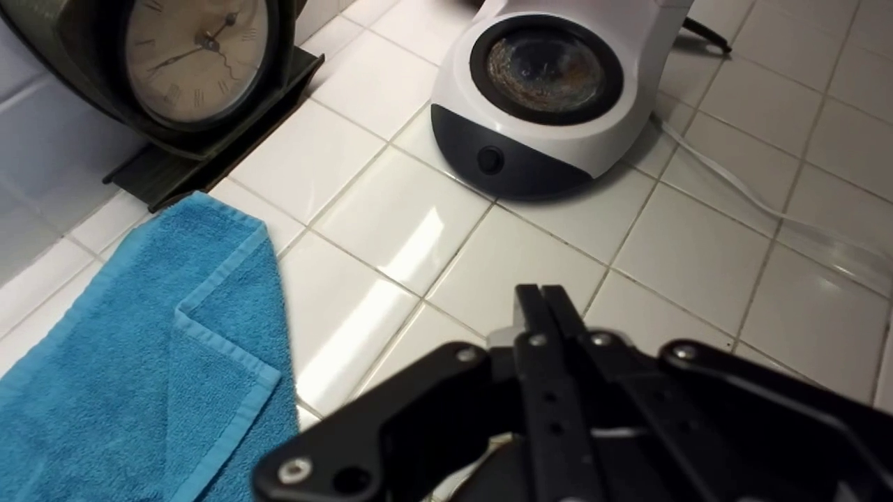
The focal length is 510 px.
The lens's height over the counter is 14.4 inches.
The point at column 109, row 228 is 0.0 inches above the counter.
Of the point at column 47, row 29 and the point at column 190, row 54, the point at column 47, row 29 is higher.
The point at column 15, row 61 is 5.2 inches above the counter.
